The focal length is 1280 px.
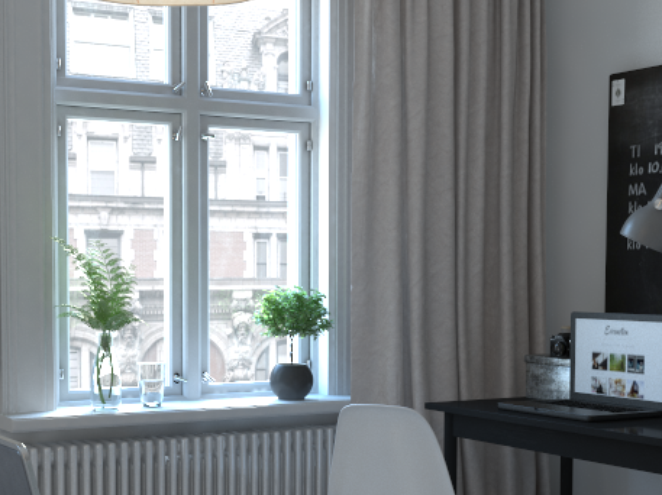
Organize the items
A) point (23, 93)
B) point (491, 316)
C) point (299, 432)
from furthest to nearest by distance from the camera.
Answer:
1. point (491, 316)
2. point (299, 432)
3. point (23, 93)

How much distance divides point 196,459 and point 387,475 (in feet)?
2.69

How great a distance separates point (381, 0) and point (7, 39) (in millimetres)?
1303

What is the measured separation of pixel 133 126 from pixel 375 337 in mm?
1114

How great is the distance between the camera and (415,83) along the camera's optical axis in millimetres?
4572

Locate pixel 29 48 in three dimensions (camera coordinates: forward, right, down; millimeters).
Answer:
(4098, -952, -626)

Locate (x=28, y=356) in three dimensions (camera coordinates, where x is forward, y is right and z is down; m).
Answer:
(4.07, -0.97, 0.35)

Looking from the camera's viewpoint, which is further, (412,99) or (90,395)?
(412,99)

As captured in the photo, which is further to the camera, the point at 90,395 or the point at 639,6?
the point at 639,6

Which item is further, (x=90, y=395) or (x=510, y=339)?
(x=510, y=339)

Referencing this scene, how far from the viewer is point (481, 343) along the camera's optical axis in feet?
15.4

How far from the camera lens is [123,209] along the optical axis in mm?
4406

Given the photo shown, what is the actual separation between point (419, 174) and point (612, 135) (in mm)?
713

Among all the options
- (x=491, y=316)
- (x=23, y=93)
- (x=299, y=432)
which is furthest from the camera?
(x=491, y=316)

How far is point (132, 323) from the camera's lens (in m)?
4.41

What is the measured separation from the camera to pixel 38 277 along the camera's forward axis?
13.4 feet

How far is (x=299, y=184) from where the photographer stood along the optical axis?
15.6ft

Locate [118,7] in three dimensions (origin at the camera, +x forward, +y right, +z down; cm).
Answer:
(441, -72, -81)

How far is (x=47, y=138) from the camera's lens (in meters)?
4.12

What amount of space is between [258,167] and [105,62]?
67 cm

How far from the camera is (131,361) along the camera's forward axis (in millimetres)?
4406

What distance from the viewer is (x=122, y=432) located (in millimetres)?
4251

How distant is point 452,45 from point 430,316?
97 centimetres
